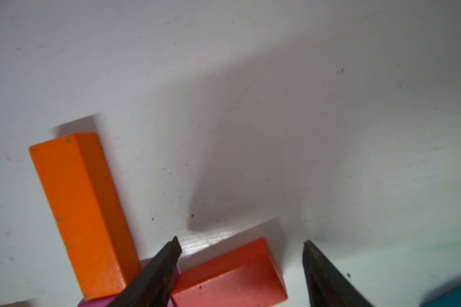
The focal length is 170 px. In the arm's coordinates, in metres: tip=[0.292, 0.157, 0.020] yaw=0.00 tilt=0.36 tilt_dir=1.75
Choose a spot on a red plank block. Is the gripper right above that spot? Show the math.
Red plank block: pixel (229, 276)
Spot straight below the gripper: (238, 237)
Error right in the image ≈ -0.004 m
Error up in the image ≈ -0.013 m
Image right, in the arm's axes = (cos(yaw), sin(yaw)) = (cos(0.00), sin(0.00)) = (1.000, 0.000)
Image up, in the arm's axes = (-sin(yaw), cos(yaw)) = (0.000, 1.000)
Move = error right × image right + error up × image up = -0.004 × (1.000, 0.000) + (-0.013) × (0.000, 1.000) = (-0.004, -0.013) m
Goal = tip + move = (0.292, 0.157) + (-0.004, -0.013) = (0.288, 0.144) m
Length of the move = √((-0.004)² + (-0.013)²) = 0.014 m
Lined up (within 0.02 m)? 0.014 < 0.02, so yes
